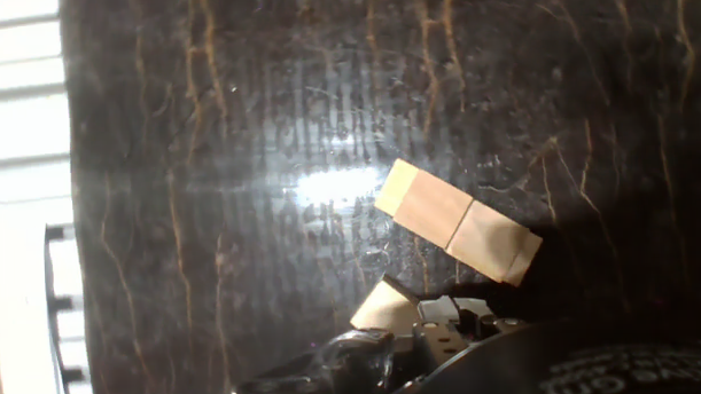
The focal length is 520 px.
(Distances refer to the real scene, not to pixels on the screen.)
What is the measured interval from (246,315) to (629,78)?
0.880 feet

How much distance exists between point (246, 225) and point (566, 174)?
195mm

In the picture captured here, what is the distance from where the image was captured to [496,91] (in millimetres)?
308

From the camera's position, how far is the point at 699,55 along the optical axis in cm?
29.5

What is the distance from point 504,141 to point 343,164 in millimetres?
97

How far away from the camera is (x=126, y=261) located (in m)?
0.332

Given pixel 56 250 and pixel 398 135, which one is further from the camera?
pixel 56 250

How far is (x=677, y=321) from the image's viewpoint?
0.961ft

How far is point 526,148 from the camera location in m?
0.305

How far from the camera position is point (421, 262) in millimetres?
311

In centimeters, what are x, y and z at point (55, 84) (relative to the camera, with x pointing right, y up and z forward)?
(-18.8, 7.2, 33.9)

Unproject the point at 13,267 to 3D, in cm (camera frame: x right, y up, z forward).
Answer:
(-21.7, -4.5, 34.0)

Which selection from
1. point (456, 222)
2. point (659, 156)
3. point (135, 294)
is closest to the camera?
point (456, 222)

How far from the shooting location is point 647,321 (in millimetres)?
295

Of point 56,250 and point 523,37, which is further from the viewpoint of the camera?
point 56,250

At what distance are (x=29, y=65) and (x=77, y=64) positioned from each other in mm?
33

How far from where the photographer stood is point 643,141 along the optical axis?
29.8cm

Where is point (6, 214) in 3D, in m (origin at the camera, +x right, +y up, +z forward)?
(-0.222, -0.011, 0.341)

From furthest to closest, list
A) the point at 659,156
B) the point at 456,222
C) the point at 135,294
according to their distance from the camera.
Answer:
the point at 135,294
the point at 659,156
the point at 456,222

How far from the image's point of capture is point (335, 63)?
319mm

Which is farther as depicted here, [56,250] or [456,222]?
[56,250]

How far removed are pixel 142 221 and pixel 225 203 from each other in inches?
2.13

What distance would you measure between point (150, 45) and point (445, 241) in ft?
0.733
